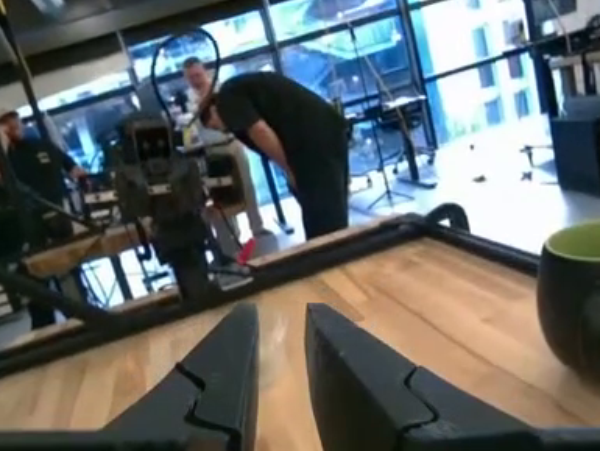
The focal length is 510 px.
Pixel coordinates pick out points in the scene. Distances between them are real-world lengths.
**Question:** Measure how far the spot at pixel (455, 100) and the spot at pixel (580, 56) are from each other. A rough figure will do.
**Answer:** 1.6m

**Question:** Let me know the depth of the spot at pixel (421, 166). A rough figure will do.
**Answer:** 5.1m

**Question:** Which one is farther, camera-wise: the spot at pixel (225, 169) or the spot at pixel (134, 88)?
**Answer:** the spot at pixel (134, 88)

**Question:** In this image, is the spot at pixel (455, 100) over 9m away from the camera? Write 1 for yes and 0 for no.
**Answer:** 0

